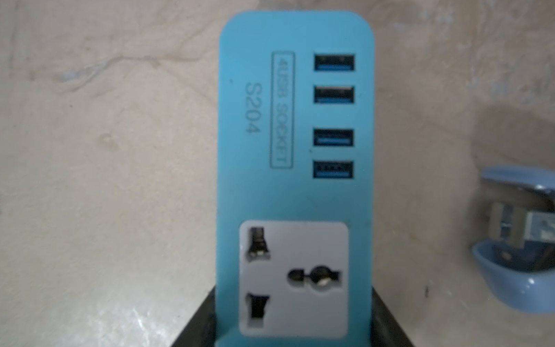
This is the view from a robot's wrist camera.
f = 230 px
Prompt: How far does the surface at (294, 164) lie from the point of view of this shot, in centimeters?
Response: Its depth is about 6.9 centimeters.

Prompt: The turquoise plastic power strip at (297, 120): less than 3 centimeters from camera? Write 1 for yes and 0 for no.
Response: 0

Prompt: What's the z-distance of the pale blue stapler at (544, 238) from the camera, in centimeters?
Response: That's 7.6 centimeters.

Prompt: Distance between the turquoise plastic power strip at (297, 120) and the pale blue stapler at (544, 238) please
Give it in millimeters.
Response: Around 94 millimeters, point to point.

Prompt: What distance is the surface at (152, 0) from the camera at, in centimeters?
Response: Approximately 10.6 centimeters.

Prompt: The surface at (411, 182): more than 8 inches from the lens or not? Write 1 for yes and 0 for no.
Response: 0

